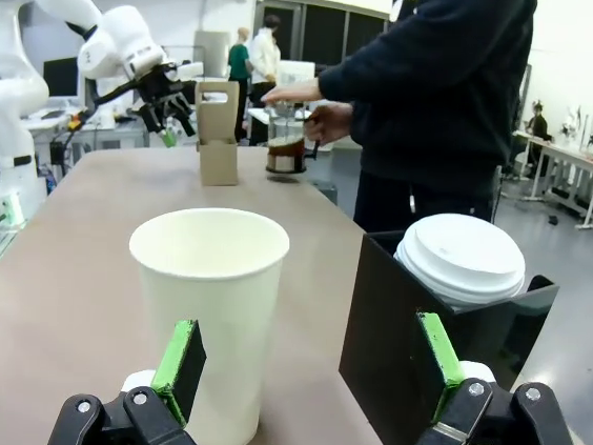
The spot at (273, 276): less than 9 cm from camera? Nope.
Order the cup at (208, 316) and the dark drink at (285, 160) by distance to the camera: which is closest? That would be the cup.
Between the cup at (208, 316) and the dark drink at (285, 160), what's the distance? My estimate is 75.6 cm.
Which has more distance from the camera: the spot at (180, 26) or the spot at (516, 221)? My answer is the spot at (180, 26).
